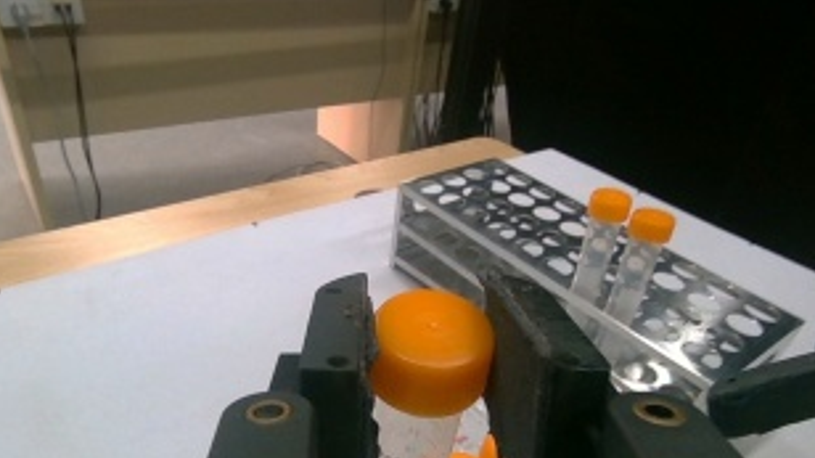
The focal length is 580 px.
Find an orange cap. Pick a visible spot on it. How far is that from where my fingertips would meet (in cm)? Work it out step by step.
Where the fingertips would meet: at (419, 325), depth ≈ 11.2 cm
Orange cap: at (432, 326), depth ≈ 10.1 cm
Ahead = object depth − fingertip depth = 10.1 − 11.2 = -1.1 cm
Right of the fingertips ≈ 0.1 cm
Down from the fingertips ≈ 0.0 cm
Distance = √(ahead² + right² + down²) = √((-1.1)² + 0.1² + 0.0²) = 1.1 cm
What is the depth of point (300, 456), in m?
0.06
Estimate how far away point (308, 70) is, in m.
1.69
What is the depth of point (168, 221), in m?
0.53
